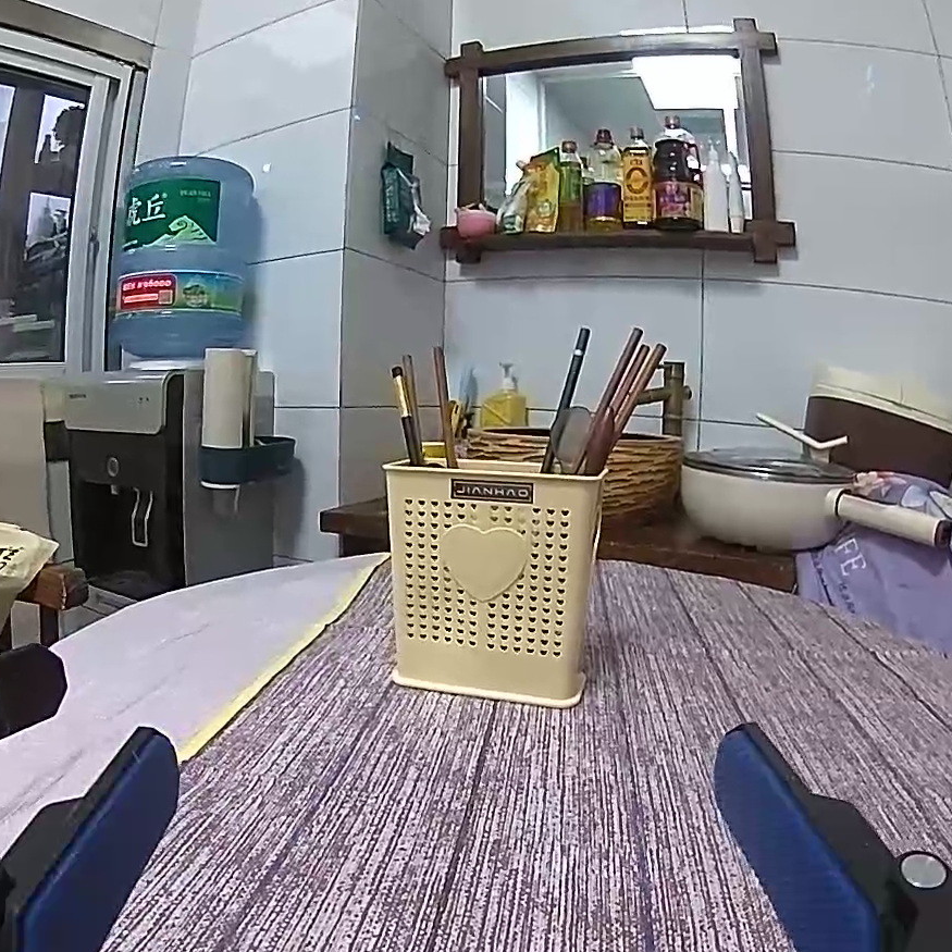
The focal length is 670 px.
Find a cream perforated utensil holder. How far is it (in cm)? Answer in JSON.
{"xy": [490, 543], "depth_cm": 42.5}
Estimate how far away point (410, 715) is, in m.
0.42
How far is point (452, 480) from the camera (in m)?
0.42
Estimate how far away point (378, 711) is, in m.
0.42
